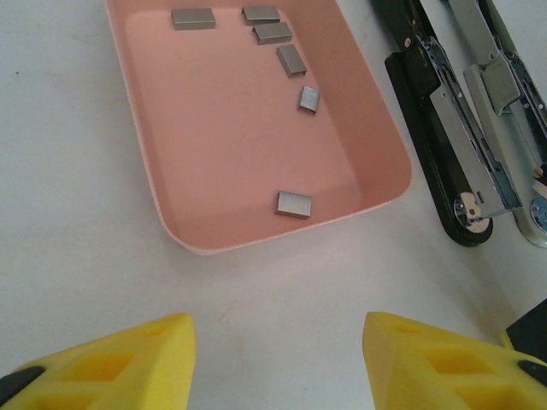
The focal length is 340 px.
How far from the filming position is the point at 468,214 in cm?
21.8

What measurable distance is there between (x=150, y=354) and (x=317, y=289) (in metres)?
0.13

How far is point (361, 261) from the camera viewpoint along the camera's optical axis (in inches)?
7.86

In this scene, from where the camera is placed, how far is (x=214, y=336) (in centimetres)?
16.7

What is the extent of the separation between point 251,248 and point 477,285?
0.488 ft

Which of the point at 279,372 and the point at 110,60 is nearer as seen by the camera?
the point at 279,372

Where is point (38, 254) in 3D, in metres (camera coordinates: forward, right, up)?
(0.159, -0.112, -0.024)

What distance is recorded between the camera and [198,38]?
221 mm

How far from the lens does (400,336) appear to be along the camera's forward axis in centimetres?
7.4

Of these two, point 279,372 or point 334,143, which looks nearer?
point 279,372

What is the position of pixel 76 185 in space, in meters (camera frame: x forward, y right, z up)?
(0.173, -0.103, 0.010)

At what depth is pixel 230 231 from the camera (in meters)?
0.18

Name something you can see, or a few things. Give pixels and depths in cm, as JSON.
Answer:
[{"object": "black stapler", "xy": [432, 136], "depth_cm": 23.3}, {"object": "salmon-pink box", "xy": [248, 129], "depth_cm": 20.8}]

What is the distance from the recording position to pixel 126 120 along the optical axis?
19.2 centimetres

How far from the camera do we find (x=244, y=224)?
18.7cm

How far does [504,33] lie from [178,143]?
270 millimetres

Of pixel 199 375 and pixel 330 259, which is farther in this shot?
pixel 330 259

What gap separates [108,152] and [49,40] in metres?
0.08
